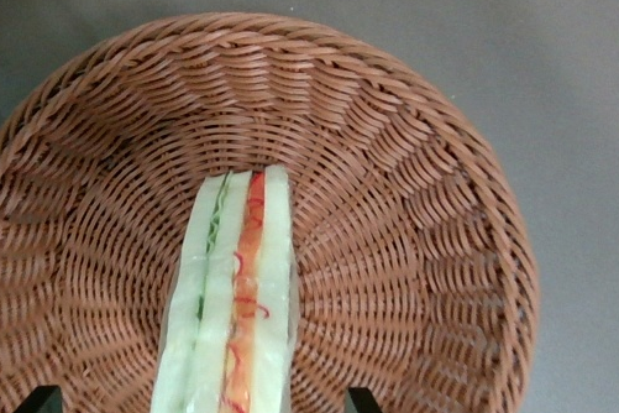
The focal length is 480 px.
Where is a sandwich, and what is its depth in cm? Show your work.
Pixel: (226, 333)
Endpoints: (163, 328), (294, 347)
Size in pixels = √((294 - 163)² + (347 - 328)²) = 132 px
Physical size ≈ 5.6 cm
Distance from the camera = focal length × physical size / size in pixels = 480 × 5.6 / 132 = 20.4 cm
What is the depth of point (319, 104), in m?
0.249
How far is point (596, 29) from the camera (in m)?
0.256
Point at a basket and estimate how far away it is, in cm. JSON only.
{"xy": [92, 124], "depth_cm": 25.1}
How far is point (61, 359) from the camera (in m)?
0.290
